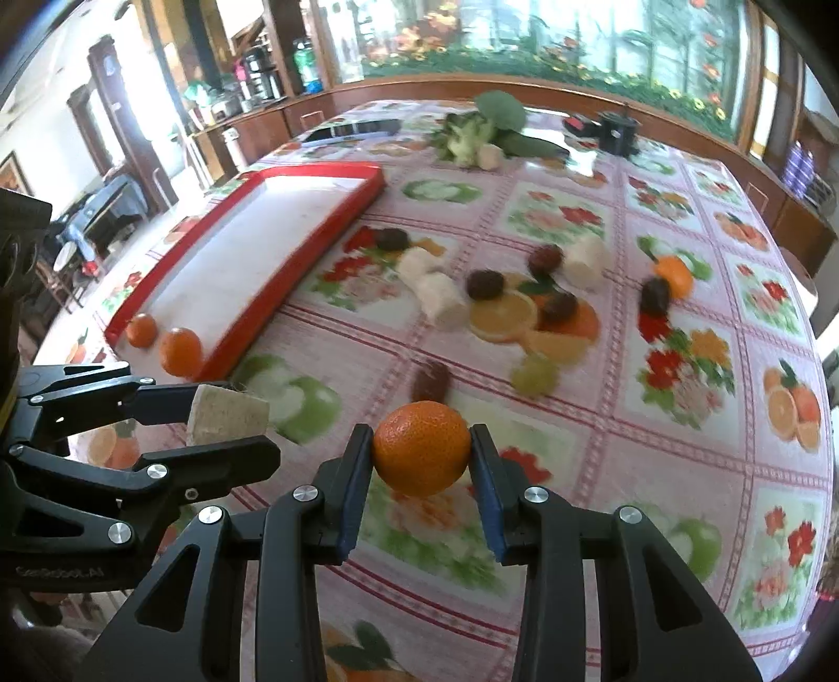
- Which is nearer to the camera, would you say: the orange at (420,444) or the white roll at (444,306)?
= orange
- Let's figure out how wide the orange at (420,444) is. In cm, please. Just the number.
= 3.3
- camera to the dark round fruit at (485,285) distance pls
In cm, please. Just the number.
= 20.1
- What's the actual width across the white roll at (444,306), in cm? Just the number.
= 2.5
